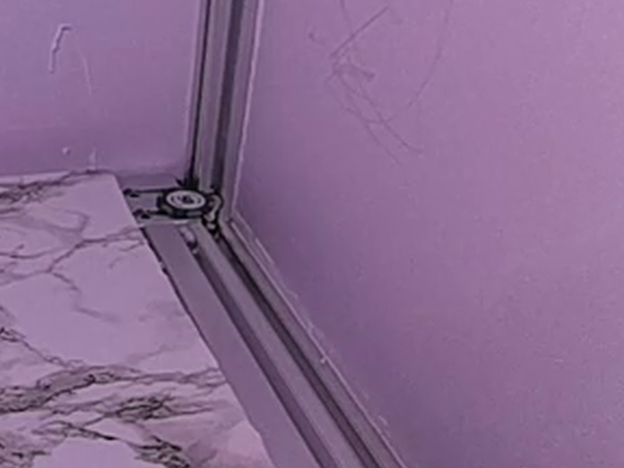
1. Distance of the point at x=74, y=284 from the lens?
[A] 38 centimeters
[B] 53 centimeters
[A]
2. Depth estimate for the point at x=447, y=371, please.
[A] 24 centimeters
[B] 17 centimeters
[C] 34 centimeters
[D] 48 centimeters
[C]
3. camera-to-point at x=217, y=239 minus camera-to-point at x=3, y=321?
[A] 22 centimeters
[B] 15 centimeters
[B]
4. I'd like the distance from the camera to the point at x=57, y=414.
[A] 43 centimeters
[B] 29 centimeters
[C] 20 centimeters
[B]
